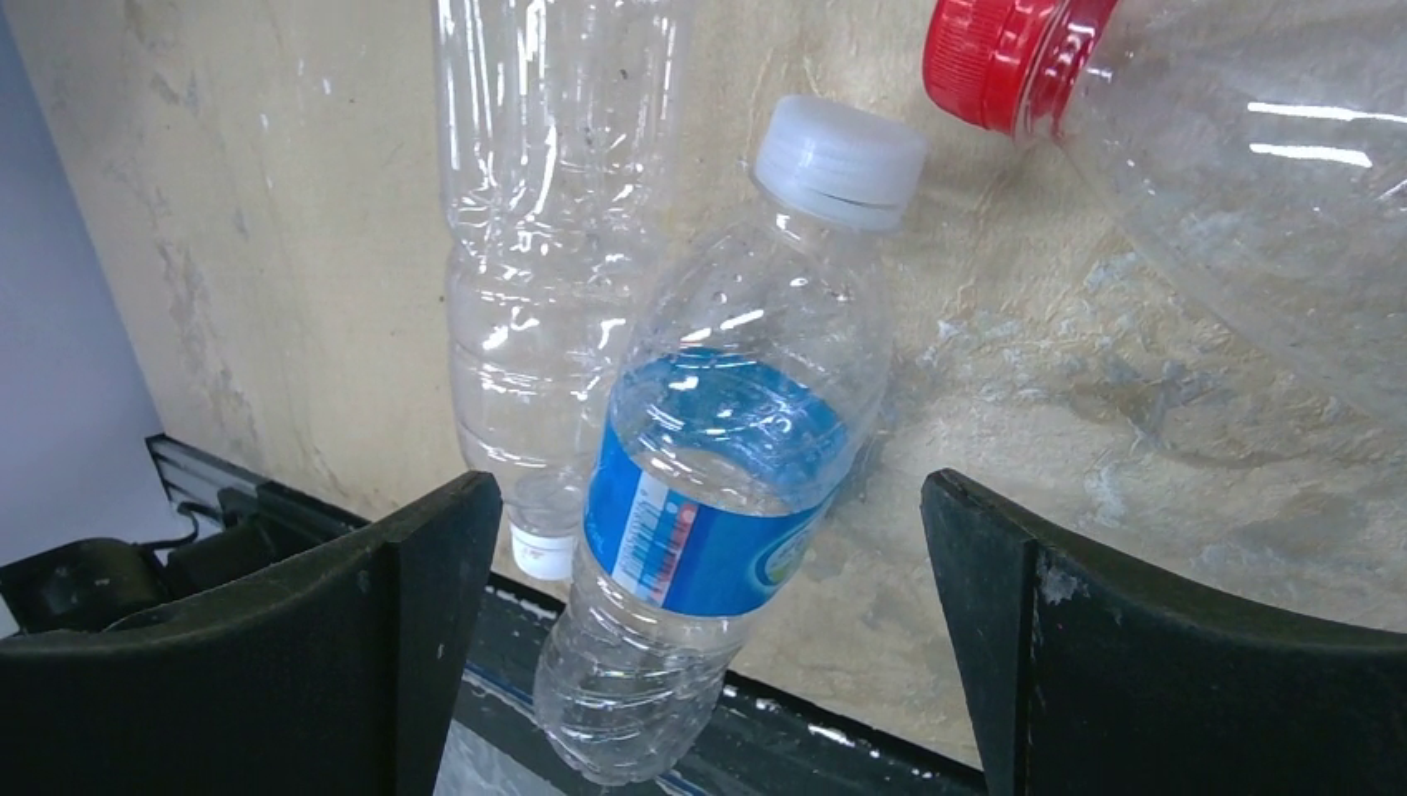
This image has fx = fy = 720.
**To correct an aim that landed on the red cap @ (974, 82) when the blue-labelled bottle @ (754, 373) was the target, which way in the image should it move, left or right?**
Left

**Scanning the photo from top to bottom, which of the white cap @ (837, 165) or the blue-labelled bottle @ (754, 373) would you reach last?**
The blue-labelled bottle

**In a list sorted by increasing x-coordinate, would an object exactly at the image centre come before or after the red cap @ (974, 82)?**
Before

